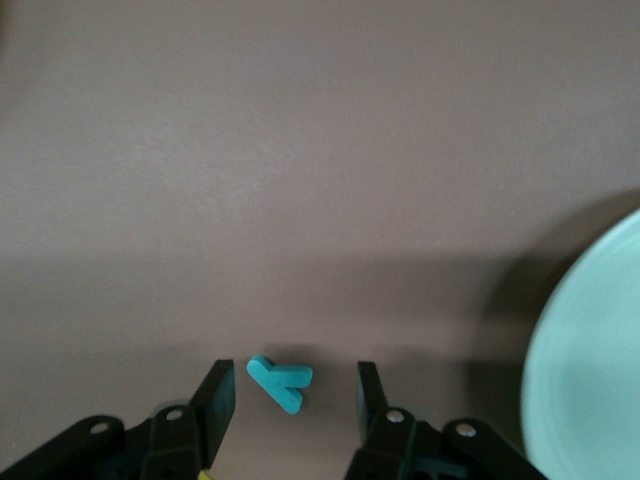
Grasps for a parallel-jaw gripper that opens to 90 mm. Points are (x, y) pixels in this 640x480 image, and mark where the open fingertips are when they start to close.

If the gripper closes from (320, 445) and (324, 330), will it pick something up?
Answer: No

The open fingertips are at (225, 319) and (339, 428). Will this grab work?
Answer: Yes

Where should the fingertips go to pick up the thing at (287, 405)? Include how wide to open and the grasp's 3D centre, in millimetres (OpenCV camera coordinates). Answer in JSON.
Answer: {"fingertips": [[235, 362], [319, 395]], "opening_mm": 47, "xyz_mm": [-24, 71, 200]}

